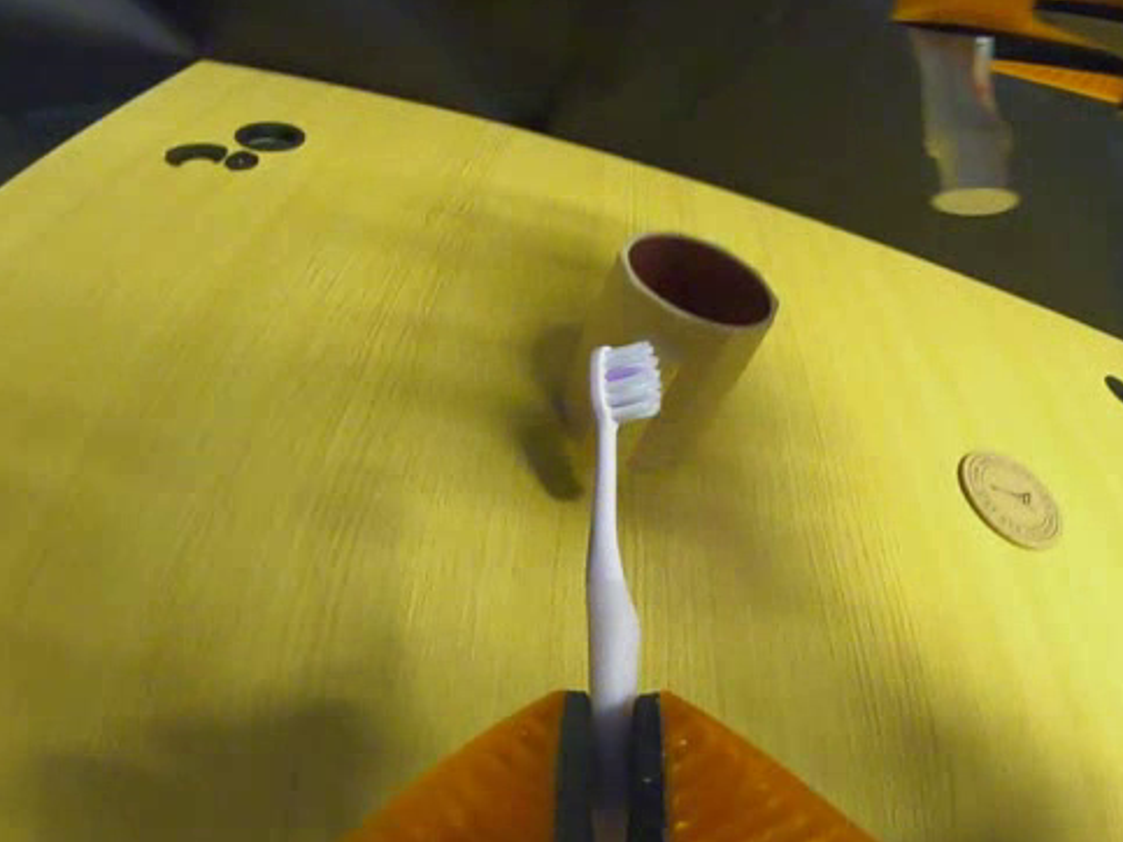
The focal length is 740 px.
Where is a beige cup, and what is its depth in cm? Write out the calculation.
Location: (710, 296)
Opposite edges: (589, 311), (728, 386)
Size in the image = sqrt((728 - 589)^2 + (386 - 311)^2) = 158 px
Physical size: about 7.1 cm
Depth = focal length * physical size / size in the image = 740 * 7.1 / 158 = 33.3 cm
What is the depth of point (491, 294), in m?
0.421
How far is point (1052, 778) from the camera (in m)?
0.273
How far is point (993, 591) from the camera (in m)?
0.370
